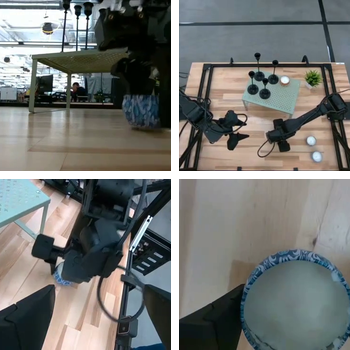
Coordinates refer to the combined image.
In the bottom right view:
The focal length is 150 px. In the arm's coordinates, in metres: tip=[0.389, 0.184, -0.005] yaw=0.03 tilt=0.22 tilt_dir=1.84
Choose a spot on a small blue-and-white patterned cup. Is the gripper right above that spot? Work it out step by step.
Small blue-and-white patterned cup: at (297, 303)
Where the gripper would land: (292, 291)
Error right in the image ~ 0.001 m
Error up in the image ~ 0.003 m
Image right, in the arm's axes = (cos(yaw), sin(yaw)) = (cos(0.03), sin(0.03)) = (1.000, 0.030)
Image up, in the arm's axes = (-sin(yaw), cos(yaw)) = (-0.030, 1.000)
Move = error right * image right + error up * image up = 0.001 * (1.000, 0.030) + 0.003 * (-0.030, 1.000) = (0.001, 0.003) m
Goal = tip + move = (0.389, 0.184) + (0.001, 0.003) = (0.390, 0.187) m
Length of the move = sqrt(0.001**2 + 0.003**2) = 0.003 m
Lined up (within 0.02 m)? 0.003 < 0.02, so yes
